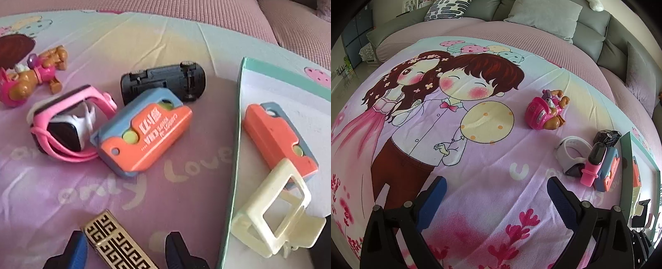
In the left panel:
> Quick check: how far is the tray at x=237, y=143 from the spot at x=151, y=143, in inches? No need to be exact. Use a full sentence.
A straight line from the tray at x=237, y=143 to the spot at x=151, y=143 would be 2 in long.
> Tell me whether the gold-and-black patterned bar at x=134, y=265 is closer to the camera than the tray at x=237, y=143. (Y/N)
Y
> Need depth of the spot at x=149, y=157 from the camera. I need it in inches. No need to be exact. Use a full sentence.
Along the camera's viewing axis, the spot at x=149, y=157 is 6 in out.
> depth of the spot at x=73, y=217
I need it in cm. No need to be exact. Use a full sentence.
Measured from the camera, the spot at x=73, y=217 is 13 cm away.
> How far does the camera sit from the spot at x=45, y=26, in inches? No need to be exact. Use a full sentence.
The camera sees the spot at x=45, y=26 at a depth of 12 in.
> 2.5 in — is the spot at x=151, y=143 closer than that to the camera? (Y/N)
N
